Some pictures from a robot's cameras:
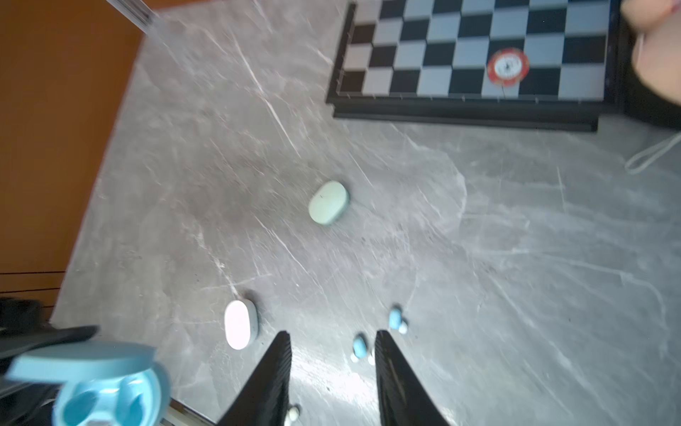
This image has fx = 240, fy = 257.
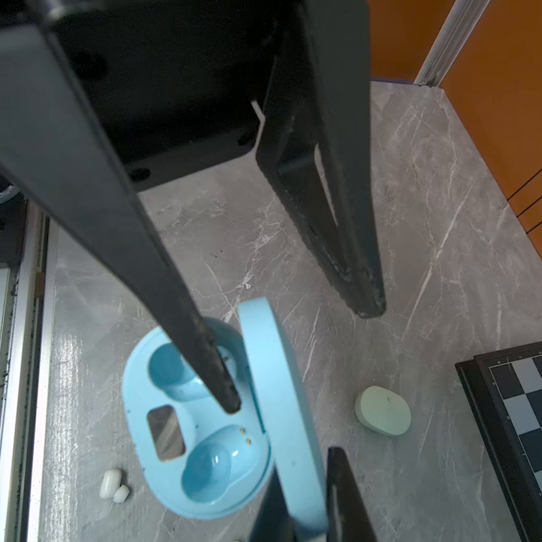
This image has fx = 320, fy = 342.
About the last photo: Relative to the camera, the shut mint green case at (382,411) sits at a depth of 34.3 cm.
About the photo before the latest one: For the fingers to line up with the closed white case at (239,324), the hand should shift 12.5 cm to the left.
